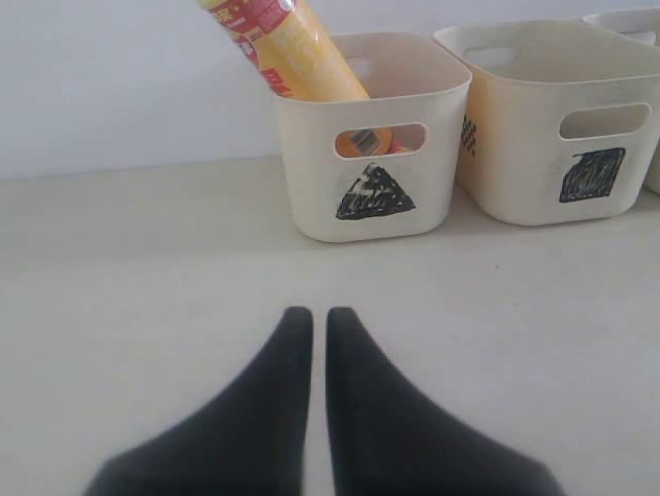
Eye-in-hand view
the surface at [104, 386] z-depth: 36 cm.
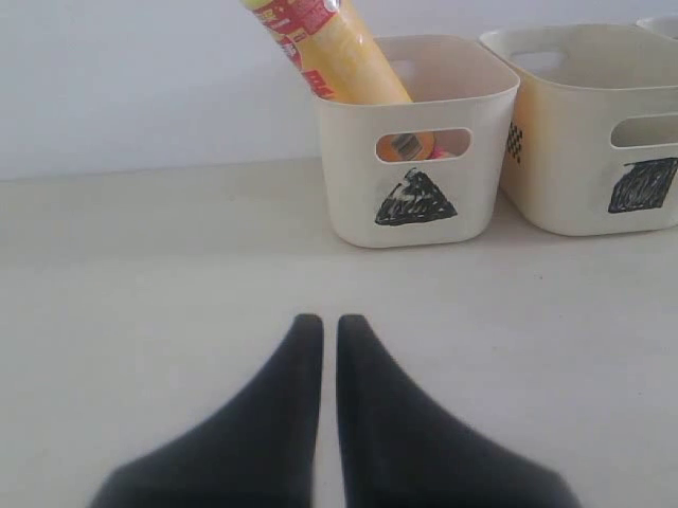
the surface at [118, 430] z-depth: 33 cm.
